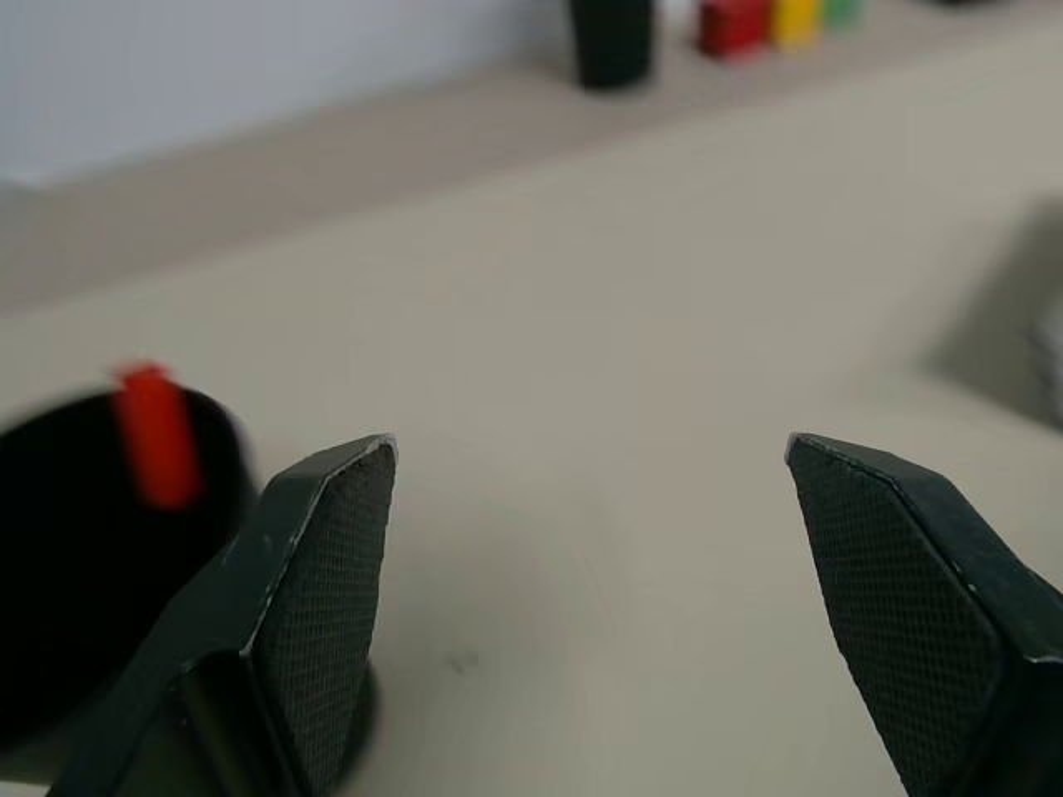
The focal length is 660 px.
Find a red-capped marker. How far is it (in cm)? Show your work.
Location: (158, 437)
Edges: (142, 363), (172, 508)
Size in the image = sqrt((172 - 142)^2 + (508 - 363)^2) = 148 px
Actual size: about 3.2 cm
Distance = focal length * actual size / size in the image = 660 * 3.2 / 148 = 14.3 cm
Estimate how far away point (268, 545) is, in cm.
6.7
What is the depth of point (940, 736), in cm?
6.5
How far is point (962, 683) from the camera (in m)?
0.062
